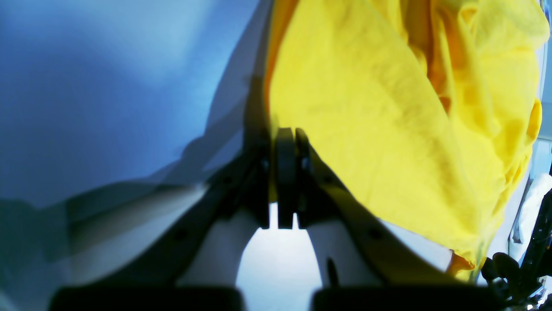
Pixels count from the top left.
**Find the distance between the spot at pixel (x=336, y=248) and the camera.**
7.2 centimetres

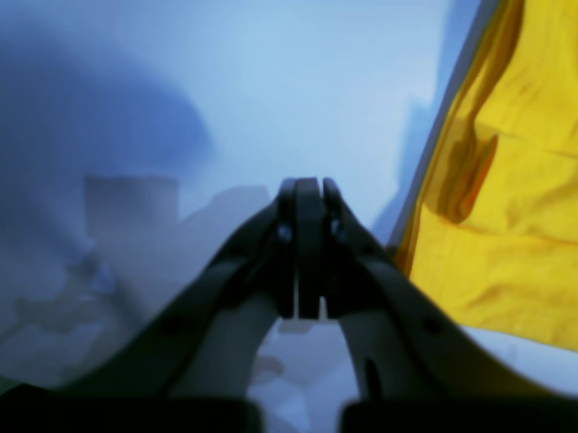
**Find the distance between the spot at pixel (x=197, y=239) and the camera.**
18.1 centimetres

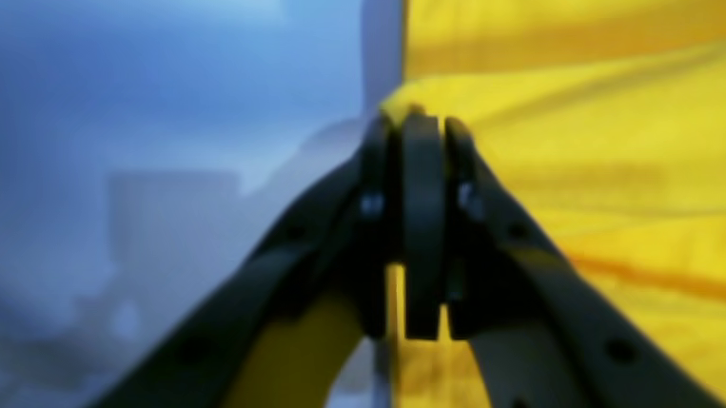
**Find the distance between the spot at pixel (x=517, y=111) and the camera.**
16.0 centimetres

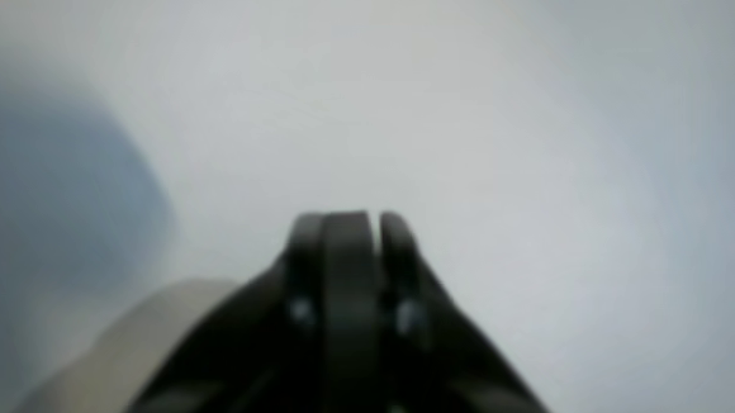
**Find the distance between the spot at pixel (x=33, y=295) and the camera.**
15.4 centimetres

